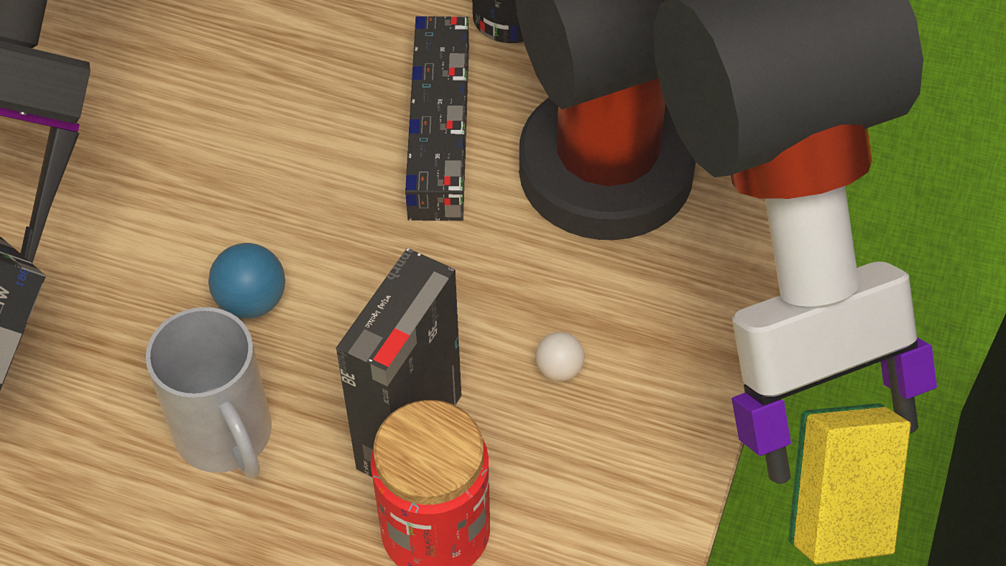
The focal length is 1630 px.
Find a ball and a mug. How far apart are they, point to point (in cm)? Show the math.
Ball: at (246, 280), depth ≈ 118.7 cm
Mug: at (206, 365), depth ≈ 116.5 cm
Offset across the image ≈ 6.6 cm
Depth offset = 118.7 - 116.5 = 2.2 cm
Straight-line distance = sqrt(offset across the image^2 + depth offset^2) = sqrt(6.6^2 + 2.2^2) = 7.0 cm
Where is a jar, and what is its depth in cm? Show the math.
Pixel: (432, 485)
Opposite edges: (373, 484), (488, 482)
Size in the image = sqrt((488 - 373)^2 + (484 - 482)^2) = 115 px
Real size ≈ 7.3 cm
Depth = focal length * real size / size in the image = 1630 * 7.3 / 115 = 103.5 cm
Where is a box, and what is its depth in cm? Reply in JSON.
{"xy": [400, 349], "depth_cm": 102.2}
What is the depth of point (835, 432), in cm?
100.3
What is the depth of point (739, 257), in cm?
126.0
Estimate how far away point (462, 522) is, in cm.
104.7
